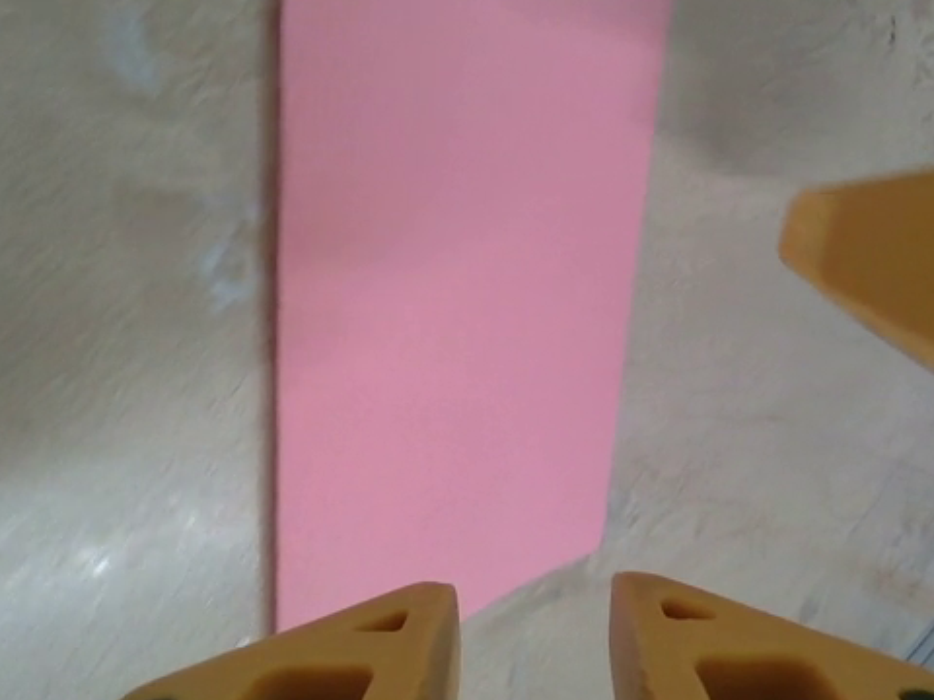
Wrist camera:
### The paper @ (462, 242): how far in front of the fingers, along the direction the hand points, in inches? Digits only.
2.8

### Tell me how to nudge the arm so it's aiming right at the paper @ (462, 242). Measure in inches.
left: 0.5, up: 0.9

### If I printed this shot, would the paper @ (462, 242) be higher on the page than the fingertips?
yes

